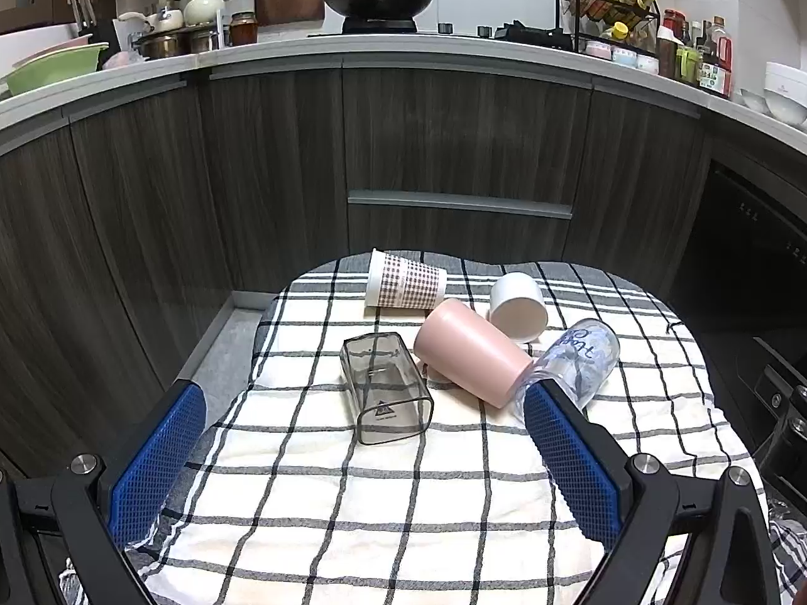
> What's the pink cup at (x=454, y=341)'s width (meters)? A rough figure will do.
Around 0.07 m across.
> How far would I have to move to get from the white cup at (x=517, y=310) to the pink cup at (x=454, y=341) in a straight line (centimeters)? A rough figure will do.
Around 10 cm.
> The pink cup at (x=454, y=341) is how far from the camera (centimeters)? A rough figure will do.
Maybe 35 cm.
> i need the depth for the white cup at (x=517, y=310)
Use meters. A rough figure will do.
Roughly 0.40 m.
